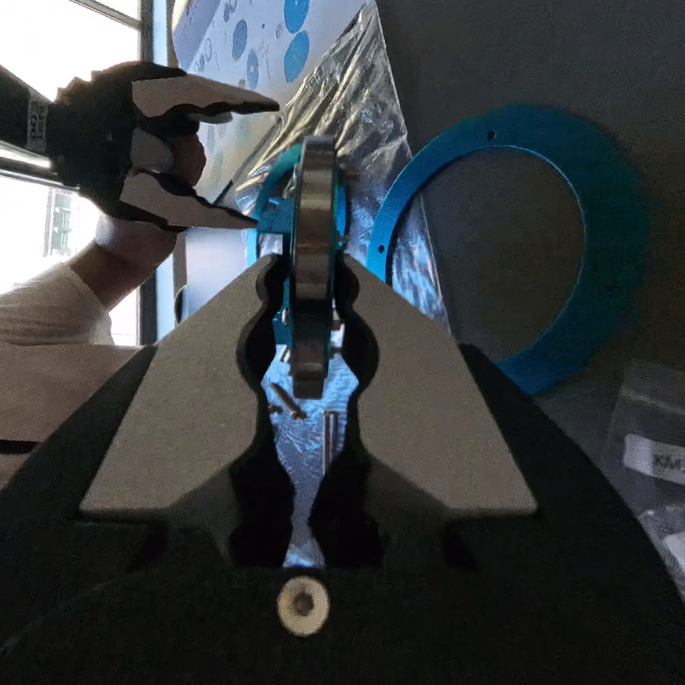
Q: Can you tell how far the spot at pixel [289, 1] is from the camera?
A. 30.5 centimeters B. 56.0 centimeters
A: A
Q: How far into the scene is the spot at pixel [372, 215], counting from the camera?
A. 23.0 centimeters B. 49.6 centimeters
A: A
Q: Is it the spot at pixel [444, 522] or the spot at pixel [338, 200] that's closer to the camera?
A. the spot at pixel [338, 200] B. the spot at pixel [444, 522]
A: B
